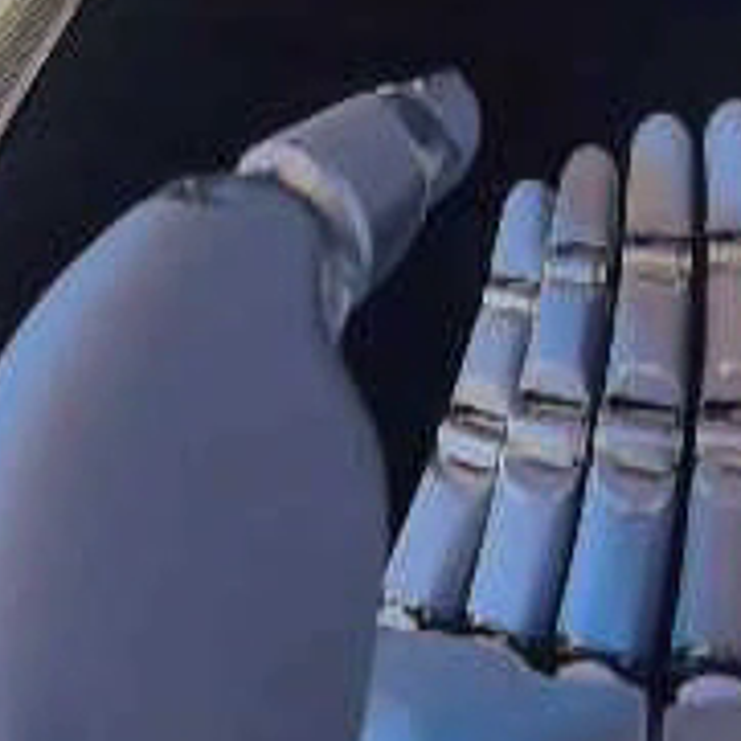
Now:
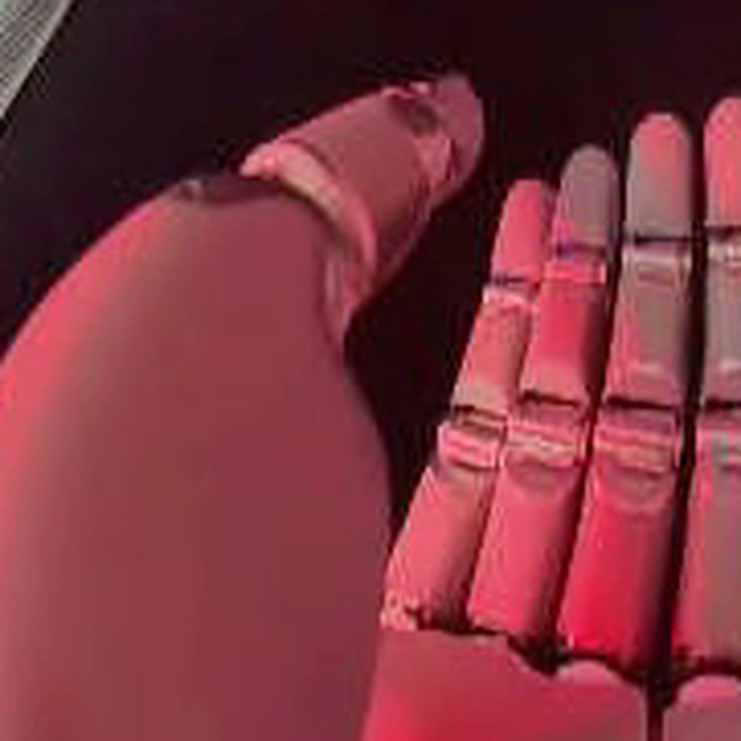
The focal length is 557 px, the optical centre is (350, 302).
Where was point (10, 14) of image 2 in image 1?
[19, 11]
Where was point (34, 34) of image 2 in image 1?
[43, 31]
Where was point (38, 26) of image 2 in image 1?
[47, 23]
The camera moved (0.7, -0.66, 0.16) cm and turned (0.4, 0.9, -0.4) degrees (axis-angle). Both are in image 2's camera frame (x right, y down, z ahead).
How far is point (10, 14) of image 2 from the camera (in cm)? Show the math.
Match in image 1: (19, 11)
Lens distortion: too large to triangulate
Depth ≈ 139.5 cm
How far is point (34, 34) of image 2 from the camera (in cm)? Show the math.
Match in image 1: (43, 31)
Lens distortion: too large to triangulate
Depth ≈ 146.3 cm
